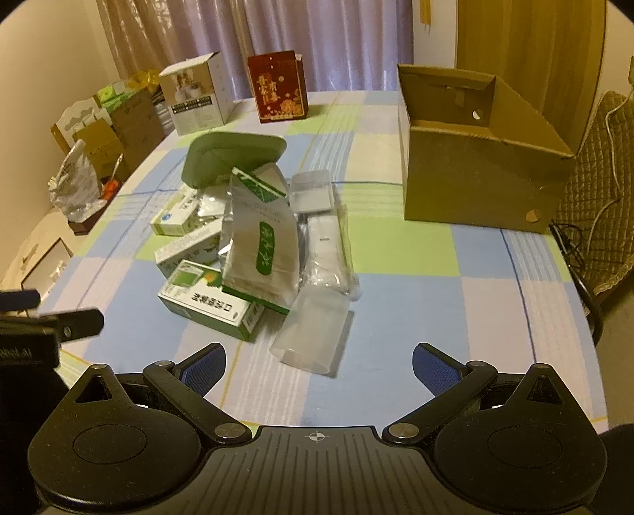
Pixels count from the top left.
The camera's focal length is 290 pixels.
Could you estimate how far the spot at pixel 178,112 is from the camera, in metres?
0.582 m
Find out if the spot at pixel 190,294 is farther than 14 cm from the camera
yes
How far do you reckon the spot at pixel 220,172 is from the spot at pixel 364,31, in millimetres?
1355 mm
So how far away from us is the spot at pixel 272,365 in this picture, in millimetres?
259 mm
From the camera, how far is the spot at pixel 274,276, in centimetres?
27.5 cm
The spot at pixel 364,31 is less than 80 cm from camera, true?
no
